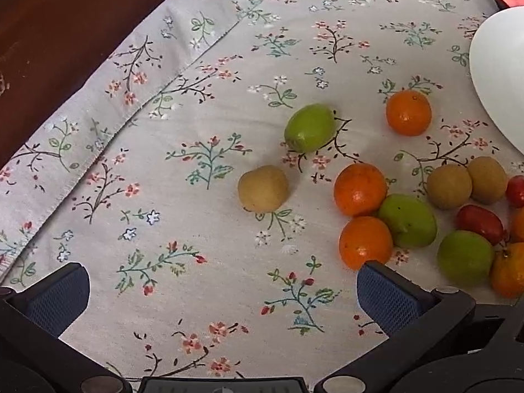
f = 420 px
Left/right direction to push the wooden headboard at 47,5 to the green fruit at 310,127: right.
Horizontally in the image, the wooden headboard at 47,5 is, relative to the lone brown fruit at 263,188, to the left.
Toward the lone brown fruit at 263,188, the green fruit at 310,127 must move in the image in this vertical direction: down.
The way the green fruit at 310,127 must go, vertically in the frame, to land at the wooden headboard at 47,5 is up.
